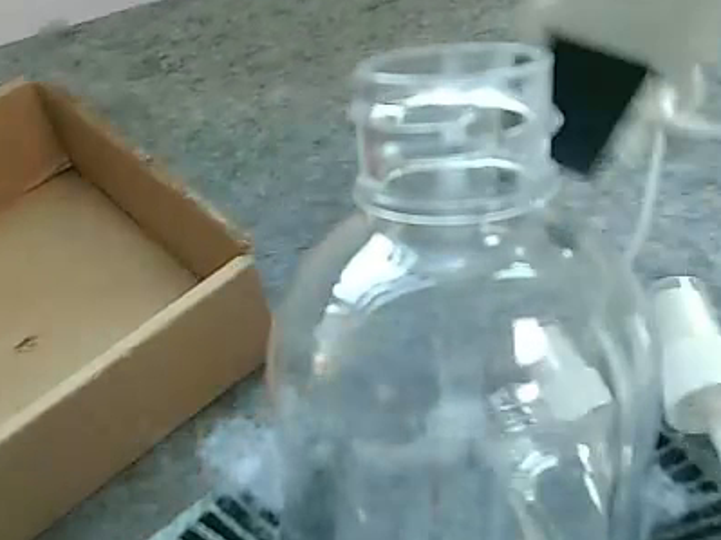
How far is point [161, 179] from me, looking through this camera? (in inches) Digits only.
10.2
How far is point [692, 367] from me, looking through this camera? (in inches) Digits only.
8.1
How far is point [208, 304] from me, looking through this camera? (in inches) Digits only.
8.6
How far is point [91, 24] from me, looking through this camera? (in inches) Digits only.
16.7
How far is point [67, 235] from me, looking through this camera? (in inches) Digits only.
12.0
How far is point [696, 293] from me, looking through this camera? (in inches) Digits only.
9.1
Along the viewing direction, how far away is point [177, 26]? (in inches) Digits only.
16.1
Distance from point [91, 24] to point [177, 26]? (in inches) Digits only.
2.0
